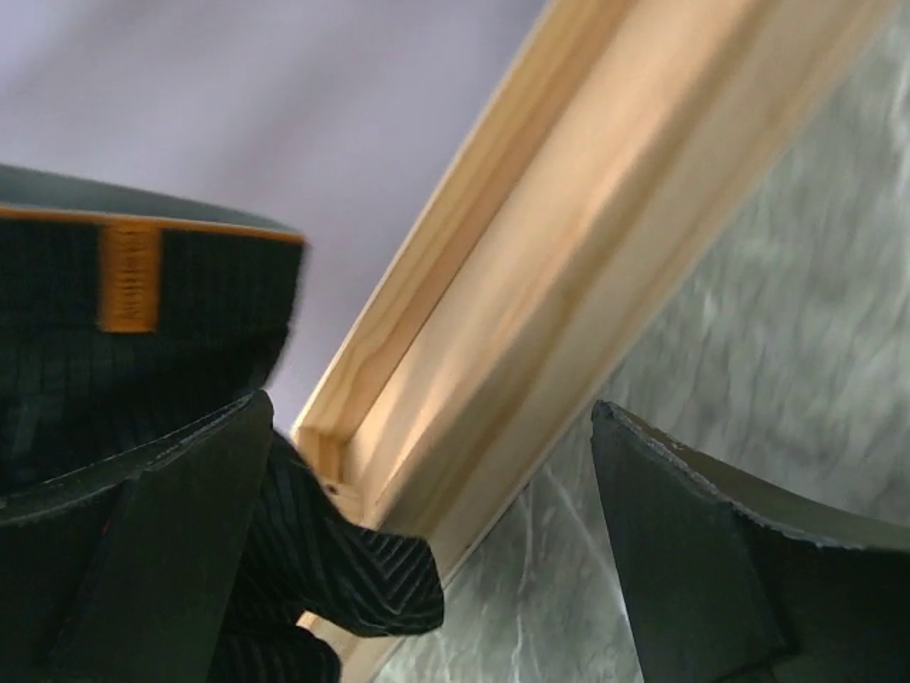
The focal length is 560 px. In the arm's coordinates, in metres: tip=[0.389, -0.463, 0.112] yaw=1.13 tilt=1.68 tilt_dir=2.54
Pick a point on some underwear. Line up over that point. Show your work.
Underwear: at (144, 335)
Going straight down, the gripper lands at: (666, 524)
Gap right in the picture ≈ -0.031 m
Gap up in the picture ≈ 0.011 m
Picture right, in the arm's axes = (cos(yaw), sin(yaw)) = (cos(1.13), sin(1.13)) = (0.427, 0.904)
Picture up, in the arm's axes = (-sin(yaw), cos(yaw)) = (-0.904, 0.427)
Move = gap right * picture right + gap up * picture up = -0.031 * (0.427, 0.904) + 0.011 * (-0.904, 0.427) = (-0.023, -0.023) m
New position = tip + move = (0.389, -0.463) + (-0.023, -0.023) = (0.366, -0.486) m
Distance to move = sqrt((-0.023)^2 + (-0.023)^2) = 0.033 m
Lined up before the move (within 0.02 m)? 0.033 >= 0.02, so no
